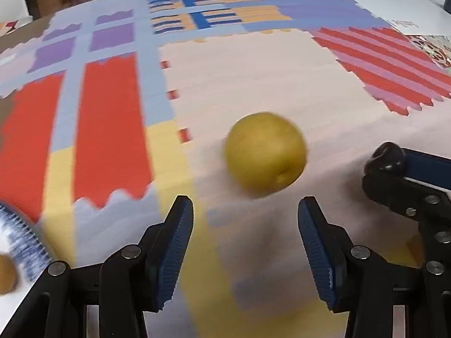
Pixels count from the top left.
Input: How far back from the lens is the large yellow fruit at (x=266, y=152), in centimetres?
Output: 13.3 centimetres
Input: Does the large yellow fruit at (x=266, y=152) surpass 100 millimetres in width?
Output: No
